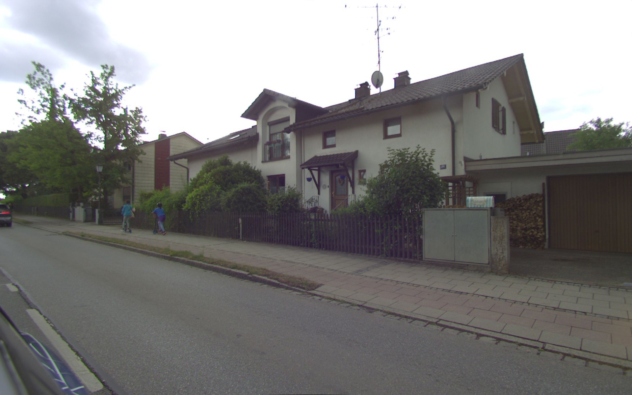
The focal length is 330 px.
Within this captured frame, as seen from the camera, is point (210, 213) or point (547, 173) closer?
point (547, 173)

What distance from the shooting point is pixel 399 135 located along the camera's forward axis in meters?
12.6

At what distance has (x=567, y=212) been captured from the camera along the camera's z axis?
10188 mm

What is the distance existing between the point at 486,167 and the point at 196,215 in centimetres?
1119

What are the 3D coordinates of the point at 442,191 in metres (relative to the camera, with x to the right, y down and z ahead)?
(3.05, -0.12, 7.61)

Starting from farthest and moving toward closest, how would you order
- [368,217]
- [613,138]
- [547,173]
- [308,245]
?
1. [613,138]
2. [547,173]
3. [308,245]
4. [368,217]

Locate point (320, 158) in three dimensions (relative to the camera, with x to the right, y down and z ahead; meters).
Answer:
(0.40, -1.66, 14.71)

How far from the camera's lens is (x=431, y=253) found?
7.19m

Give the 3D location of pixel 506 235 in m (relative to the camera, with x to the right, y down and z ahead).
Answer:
(3.74, 0.74, 6.28)

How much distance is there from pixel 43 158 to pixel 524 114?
31835 mm

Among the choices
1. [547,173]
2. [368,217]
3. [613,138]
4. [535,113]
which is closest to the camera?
[368,217]

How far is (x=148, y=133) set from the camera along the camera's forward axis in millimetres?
31999

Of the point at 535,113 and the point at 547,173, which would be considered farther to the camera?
the point at 535,113

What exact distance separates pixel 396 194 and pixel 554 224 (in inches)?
252

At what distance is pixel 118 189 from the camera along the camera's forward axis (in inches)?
1173

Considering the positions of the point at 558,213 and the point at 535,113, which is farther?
the point at 535,113

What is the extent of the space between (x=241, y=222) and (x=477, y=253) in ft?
26.1

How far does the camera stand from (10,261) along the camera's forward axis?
8564mm

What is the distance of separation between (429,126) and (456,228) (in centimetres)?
587

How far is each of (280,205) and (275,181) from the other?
7368mm

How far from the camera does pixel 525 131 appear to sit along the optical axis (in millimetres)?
17234

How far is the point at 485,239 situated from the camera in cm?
650

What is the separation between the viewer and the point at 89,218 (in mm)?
26010
